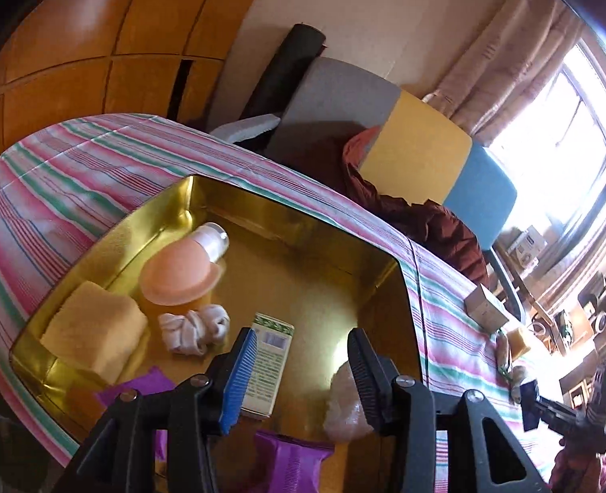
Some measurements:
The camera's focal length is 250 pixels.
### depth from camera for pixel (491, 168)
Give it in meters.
0.846 meters

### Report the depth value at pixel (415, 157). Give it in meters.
0.888 meters

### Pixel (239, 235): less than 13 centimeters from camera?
No

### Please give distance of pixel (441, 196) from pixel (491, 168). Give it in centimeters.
31.8 centimeters

